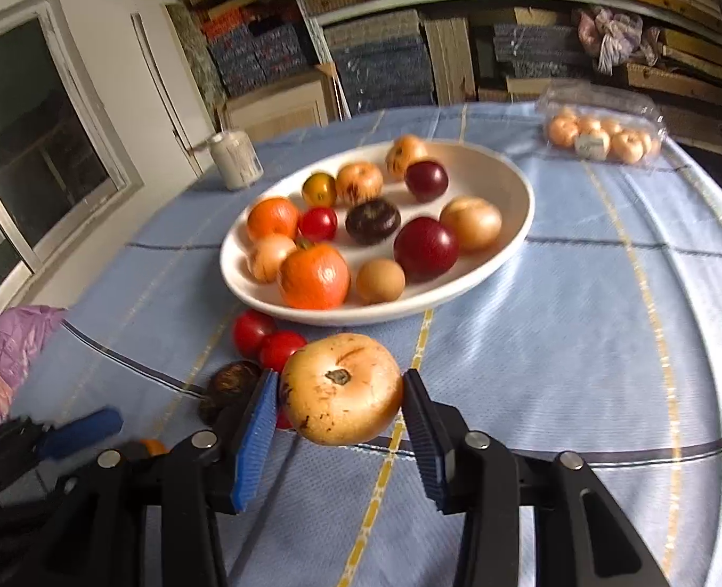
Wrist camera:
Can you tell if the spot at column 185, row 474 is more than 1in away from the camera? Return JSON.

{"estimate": true}

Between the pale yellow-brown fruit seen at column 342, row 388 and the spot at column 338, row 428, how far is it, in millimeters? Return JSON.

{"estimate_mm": 14}

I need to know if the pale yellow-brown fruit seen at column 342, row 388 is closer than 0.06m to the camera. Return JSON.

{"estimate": false}

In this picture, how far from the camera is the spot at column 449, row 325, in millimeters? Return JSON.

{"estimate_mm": 193}

